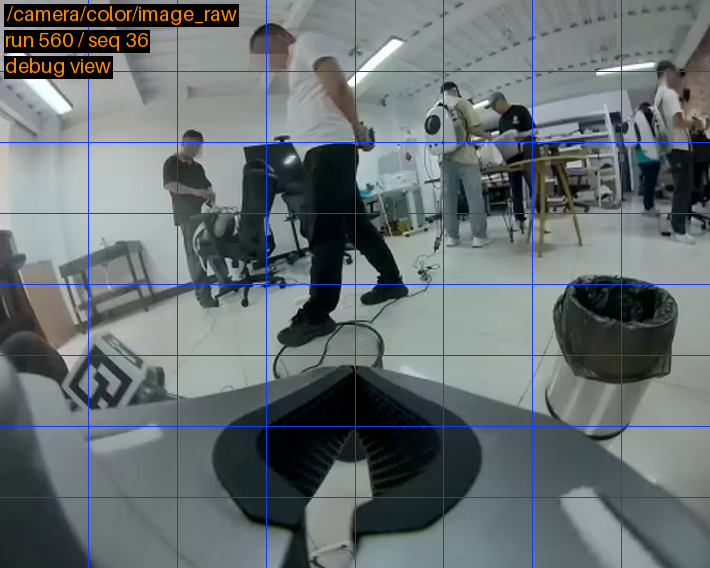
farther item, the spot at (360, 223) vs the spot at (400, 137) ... the spot at (400, 137)
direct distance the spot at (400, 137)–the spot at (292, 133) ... 4.1 m
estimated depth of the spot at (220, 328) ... 1.3 m
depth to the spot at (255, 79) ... 2.4 m
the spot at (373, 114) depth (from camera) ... 3.7 m
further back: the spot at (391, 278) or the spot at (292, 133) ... the spot at (391, 278)
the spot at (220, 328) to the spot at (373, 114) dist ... 4.6 m
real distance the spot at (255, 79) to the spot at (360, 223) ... 3.5 m
